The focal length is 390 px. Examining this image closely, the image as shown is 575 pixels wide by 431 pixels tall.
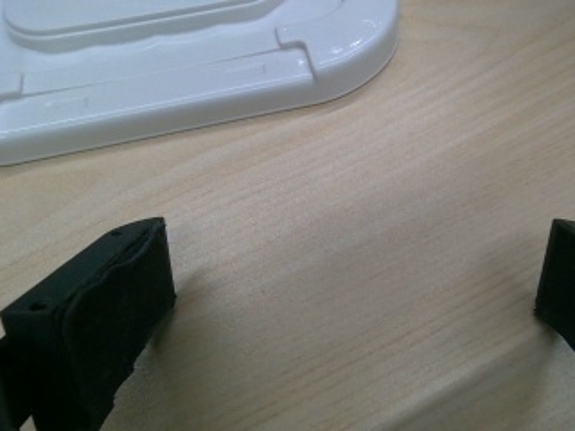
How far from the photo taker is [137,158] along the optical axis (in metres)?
0.123

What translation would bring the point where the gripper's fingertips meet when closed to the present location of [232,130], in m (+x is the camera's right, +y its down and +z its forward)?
(-0.036, -0.034, 0.012)

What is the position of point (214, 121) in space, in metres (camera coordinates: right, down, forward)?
(-0.022, -0.030, 0.124)

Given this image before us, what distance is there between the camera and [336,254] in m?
0.104

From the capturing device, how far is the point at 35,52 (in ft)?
0.448

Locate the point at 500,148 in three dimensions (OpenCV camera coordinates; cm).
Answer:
(6.5, -2.1, 11.4)

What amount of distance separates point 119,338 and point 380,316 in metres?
0.058

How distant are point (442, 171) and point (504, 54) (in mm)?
56

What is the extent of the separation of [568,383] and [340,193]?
0.073 metres

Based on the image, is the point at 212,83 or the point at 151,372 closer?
the point at 151,372

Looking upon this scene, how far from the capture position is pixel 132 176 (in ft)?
0.394

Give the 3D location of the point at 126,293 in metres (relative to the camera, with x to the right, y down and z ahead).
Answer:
(-0.029, 0.014, 0.073)

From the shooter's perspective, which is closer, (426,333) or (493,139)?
(426,333)

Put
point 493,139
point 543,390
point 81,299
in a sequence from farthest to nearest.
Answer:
point 493,139 > point 543,390 > point 81,299

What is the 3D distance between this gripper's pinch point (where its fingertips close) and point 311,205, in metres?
0.016

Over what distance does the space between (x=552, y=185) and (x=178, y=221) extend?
0.355ft

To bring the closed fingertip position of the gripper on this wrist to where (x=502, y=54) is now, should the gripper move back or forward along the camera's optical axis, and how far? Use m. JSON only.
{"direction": "forward", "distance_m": 0.019}

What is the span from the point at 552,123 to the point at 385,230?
6.8 centimetres

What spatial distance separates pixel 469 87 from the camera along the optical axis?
12.6 cm

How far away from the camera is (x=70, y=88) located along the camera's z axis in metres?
0.123

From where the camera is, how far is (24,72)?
0.414ft

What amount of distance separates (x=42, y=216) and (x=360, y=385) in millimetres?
99

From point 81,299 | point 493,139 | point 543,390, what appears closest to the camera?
point 81,299

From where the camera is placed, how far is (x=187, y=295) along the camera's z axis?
0.336ft

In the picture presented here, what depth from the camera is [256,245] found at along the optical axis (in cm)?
10.7

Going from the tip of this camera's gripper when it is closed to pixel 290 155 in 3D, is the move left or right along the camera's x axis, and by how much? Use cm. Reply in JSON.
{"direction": "left", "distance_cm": 1.8}
